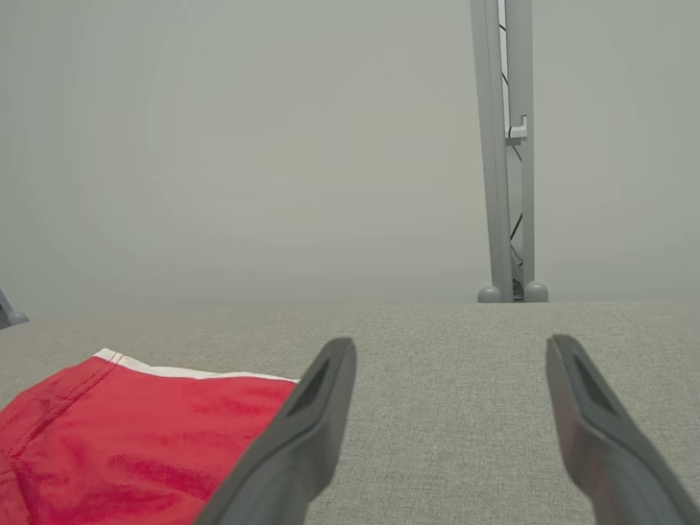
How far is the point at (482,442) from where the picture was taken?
Its depth is about 28.9 cm.
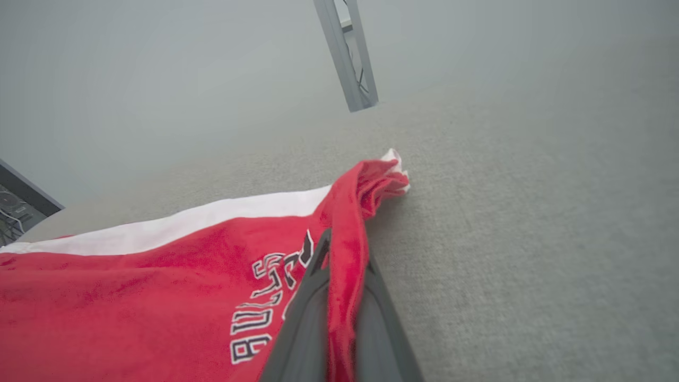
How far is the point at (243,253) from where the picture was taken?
Its depth is about 15.9 cm.
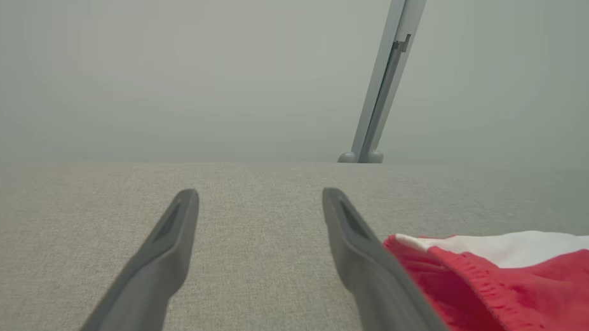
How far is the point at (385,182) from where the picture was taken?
Its depth is about 39.7 cm.
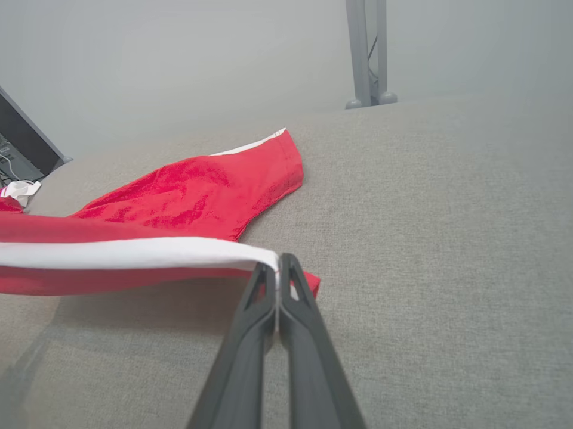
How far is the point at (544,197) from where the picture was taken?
Its depth is about 24.9 cm.
